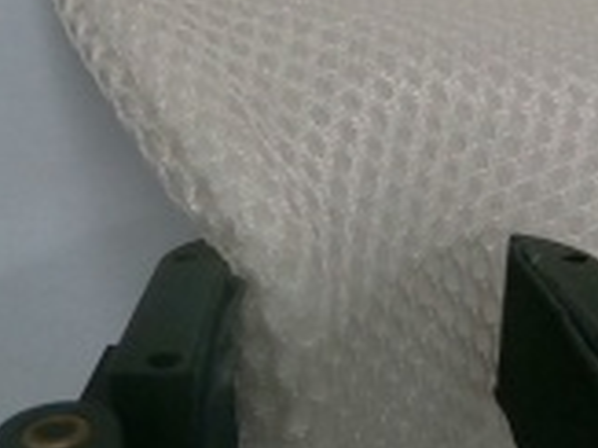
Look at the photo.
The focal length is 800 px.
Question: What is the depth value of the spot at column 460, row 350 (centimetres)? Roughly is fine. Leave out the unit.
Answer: 11

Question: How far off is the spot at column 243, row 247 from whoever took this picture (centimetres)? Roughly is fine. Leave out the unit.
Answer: 10

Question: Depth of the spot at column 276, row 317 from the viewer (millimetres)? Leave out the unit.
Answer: 96

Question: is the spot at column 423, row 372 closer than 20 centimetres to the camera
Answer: yes

